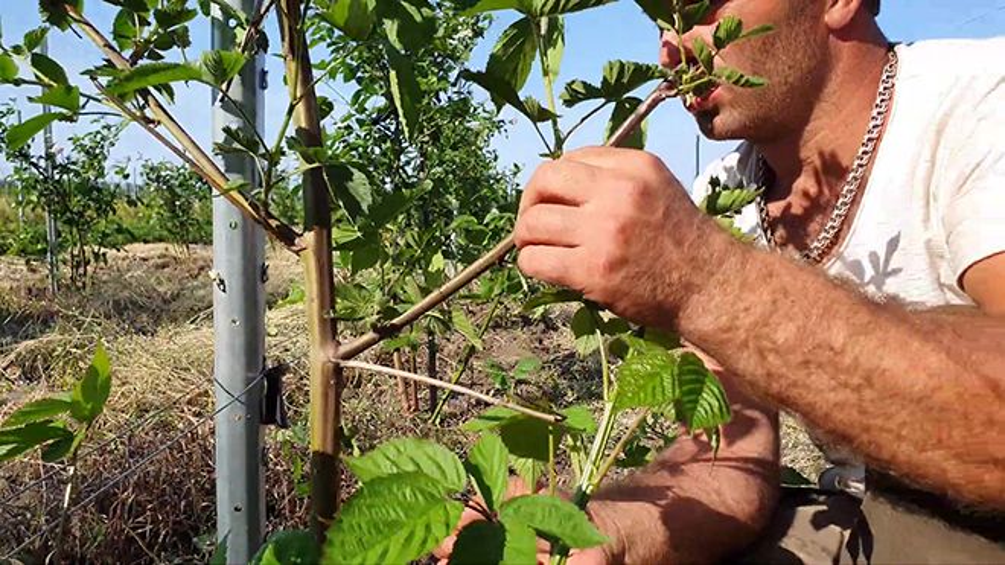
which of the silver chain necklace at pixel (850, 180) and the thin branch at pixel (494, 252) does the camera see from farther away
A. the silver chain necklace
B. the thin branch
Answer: A. the silver chain necklace
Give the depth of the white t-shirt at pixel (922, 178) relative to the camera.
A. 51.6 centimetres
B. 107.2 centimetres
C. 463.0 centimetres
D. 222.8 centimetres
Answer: B. 107.2 centimetres
